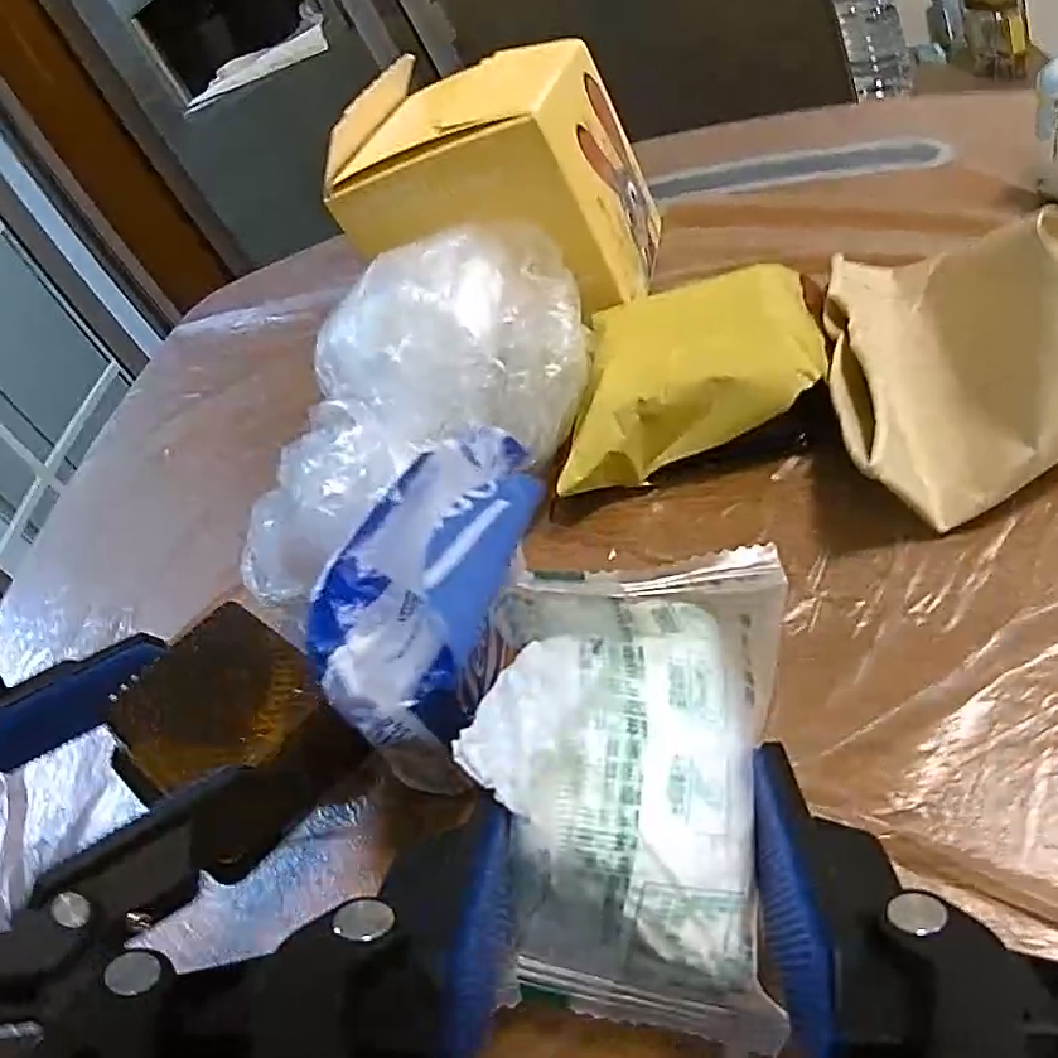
Determine whether the yellow paper packet is wider than 0.03 m.
A: No
B: Yes
B: Yes
the depth at the tan paper bag?
A: 0.16 m
B: 0.24 m
C: 0.35 m
A: 0.16 m
From the yellow paper packet at (695, 362), how far is the yellow cardboard box at (521, 134)?
A: 0.08 m
B: 0.12 m
A: 0.08 m
